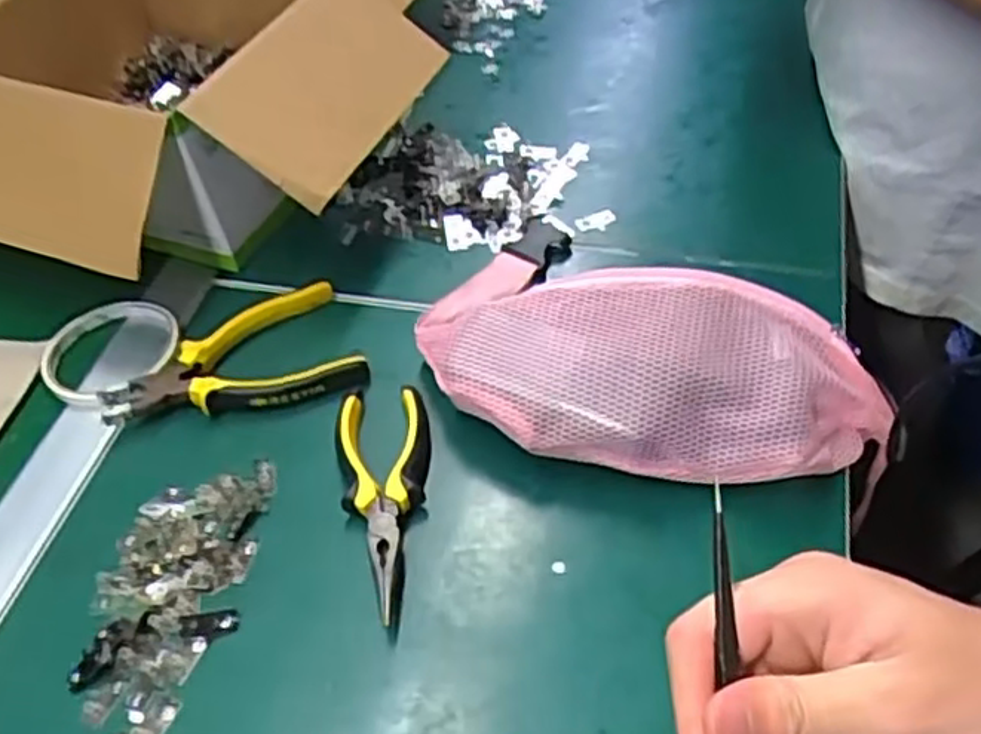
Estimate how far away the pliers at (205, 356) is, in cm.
60.0
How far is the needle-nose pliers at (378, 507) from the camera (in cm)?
53.9
